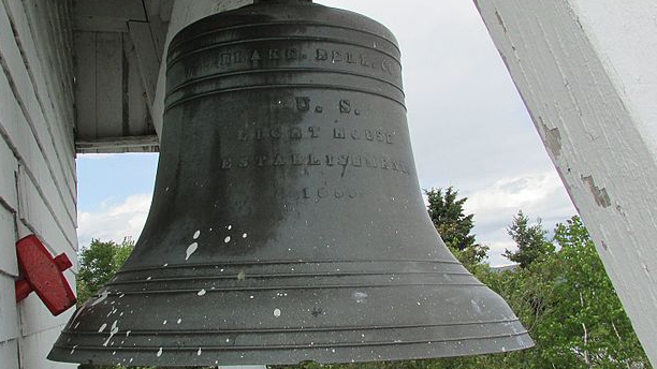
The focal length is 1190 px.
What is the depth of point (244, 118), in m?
2.76
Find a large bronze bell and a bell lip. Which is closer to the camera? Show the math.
Large bronze bell: at (286, 212), depth ≈ 263.8 cm
Bell lip: at (288, 356), depth ≈ 230.4 cm
Comparison: 230.4 < 263.8
Closer: bell lip
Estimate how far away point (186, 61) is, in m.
2.91
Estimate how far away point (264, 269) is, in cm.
250.7
